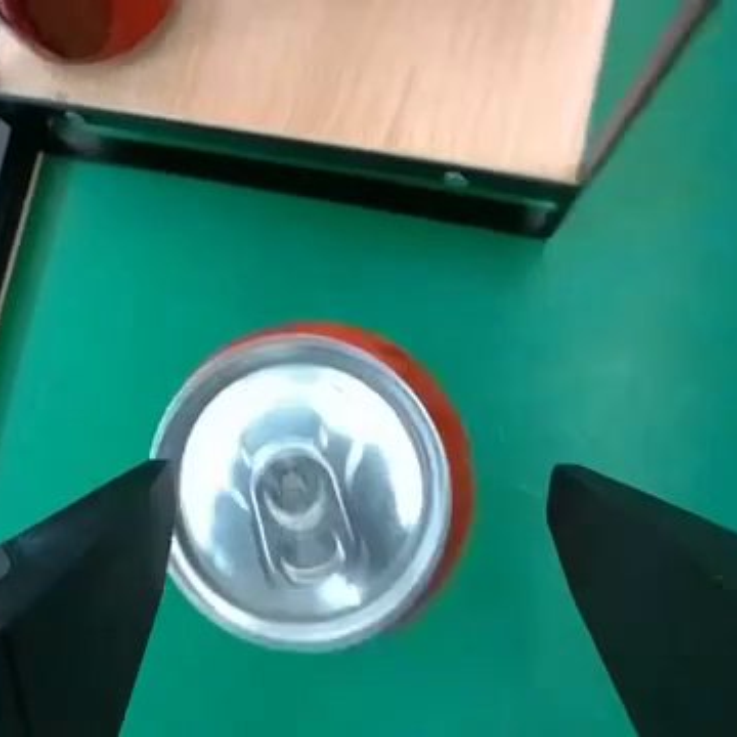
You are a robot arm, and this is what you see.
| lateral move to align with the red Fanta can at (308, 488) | 1 cm left |
